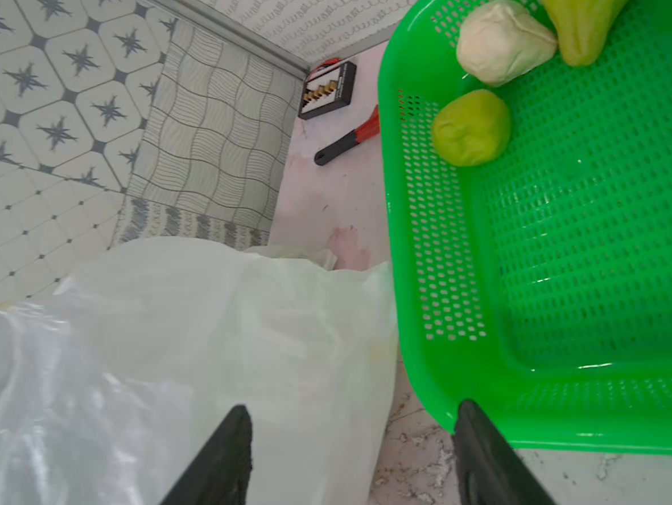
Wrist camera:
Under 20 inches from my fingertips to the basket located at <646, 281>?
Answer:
yes
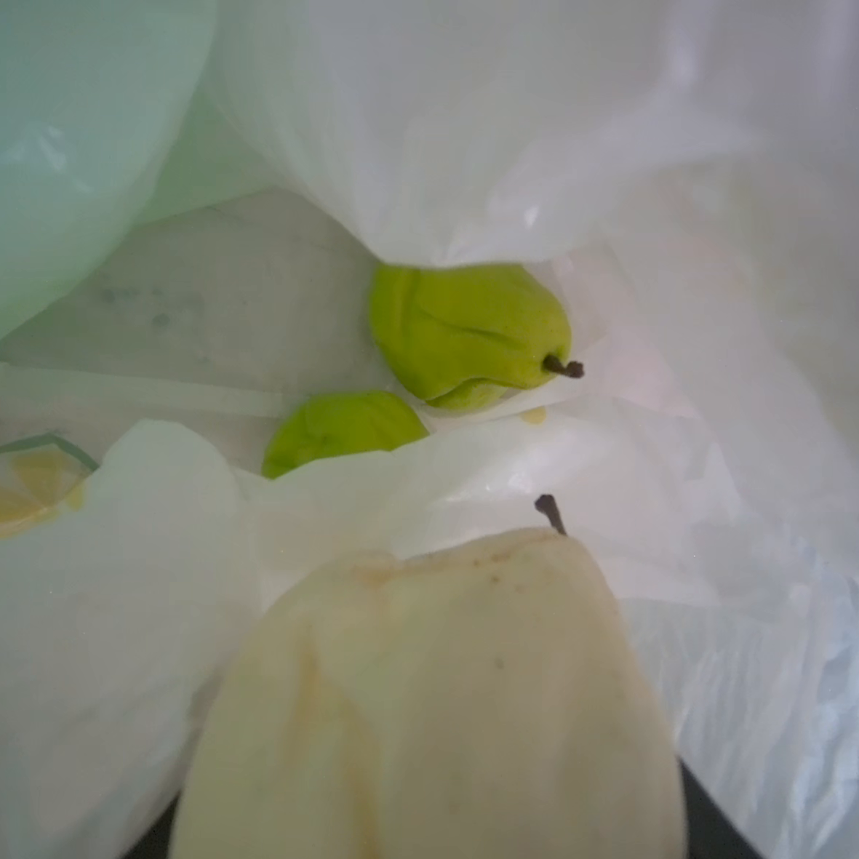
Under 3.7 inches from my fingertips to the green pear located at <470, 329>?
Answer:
no
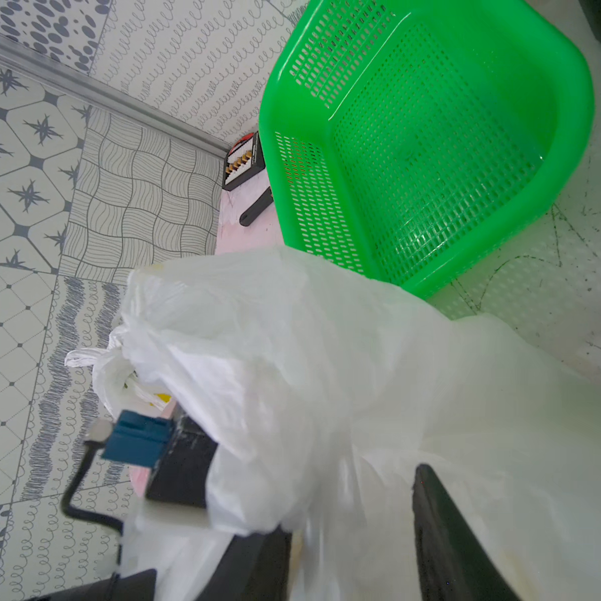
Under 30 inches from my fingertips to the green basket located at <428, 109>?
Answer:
yes
